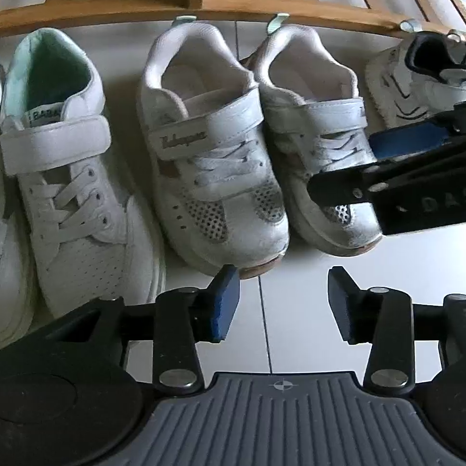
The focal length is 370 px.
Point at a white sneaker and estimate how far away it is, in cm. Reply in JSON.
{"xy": [216, 190], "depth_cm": 18.4}
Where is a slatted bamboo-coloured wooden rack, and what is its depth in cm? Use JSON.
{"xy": [273, 5], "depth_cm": 24.1}
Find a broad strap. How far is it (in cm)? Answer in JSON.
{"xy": [48, 147], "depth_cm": 14.6}
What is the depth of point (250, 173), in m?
0.190
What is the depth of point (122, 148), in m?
0.229
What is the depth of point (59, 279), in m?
0.157
